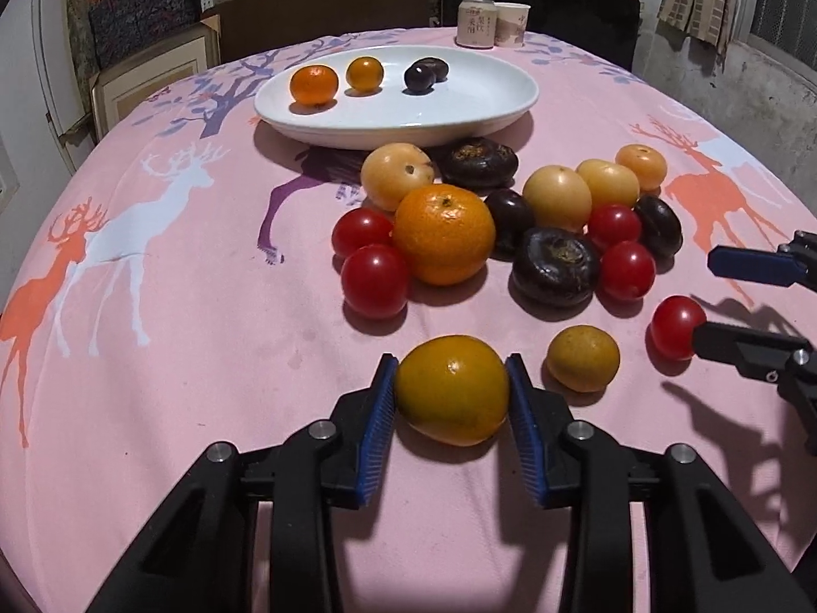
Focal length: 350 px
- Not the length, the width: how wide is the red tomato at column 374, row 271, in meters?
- It's about 0.028 m across.
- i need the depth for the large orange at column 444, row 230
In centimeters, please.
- About 14.0 cm from the camera.
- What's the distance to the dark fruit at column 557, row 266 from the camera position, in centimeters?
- The depth is 15.0 cm.
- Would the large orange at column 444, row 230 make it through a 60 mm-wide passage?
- yep
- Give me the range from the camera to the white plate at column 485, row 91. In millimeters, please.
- The white plate at column 485, row 91 sits about 322 mm away.
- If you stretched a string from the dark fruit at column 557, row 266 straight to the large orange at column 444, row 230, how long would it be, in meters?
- roughly 0.053 m
